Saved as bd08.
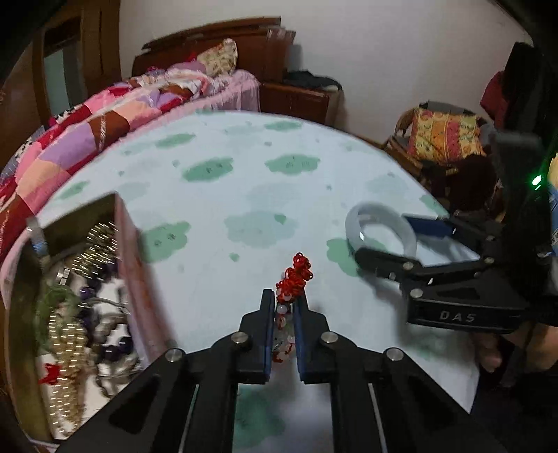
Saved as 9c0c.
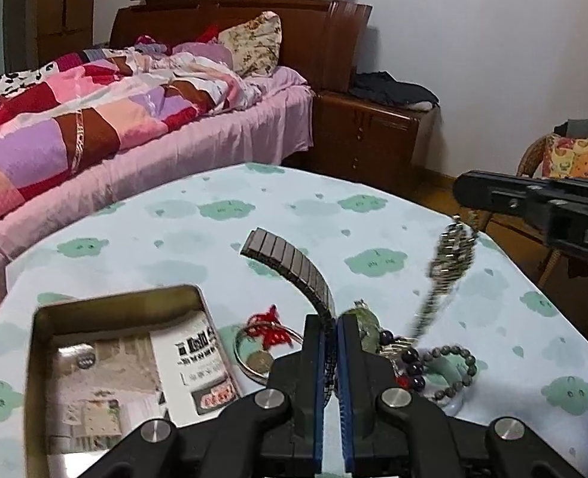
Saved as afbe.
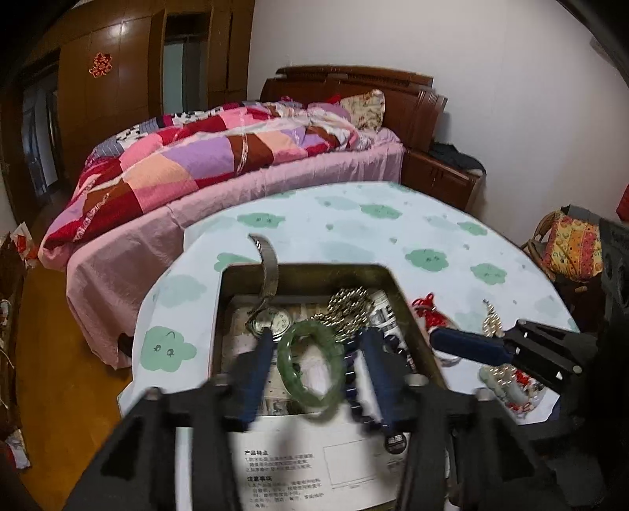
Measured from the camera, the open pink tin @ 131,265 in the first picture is 124 mm away.
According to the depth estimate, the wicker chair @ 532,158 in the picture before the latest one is 1089 mm from the camera.
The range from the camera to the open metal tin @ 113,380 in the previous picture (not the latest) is 248 mm.
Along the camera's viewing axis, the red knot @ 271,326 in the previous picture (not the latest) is 316 mm out.
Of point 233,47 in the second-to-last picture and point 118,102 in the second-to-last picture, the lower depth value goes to point 118,102 in the second-to-last picture.
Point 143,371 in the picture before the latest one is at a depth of 261 mm.
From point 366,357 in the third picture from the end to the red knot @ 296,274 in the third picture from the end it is 55 mm.
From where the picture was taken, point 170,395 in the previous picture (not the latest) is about 247 mm away.
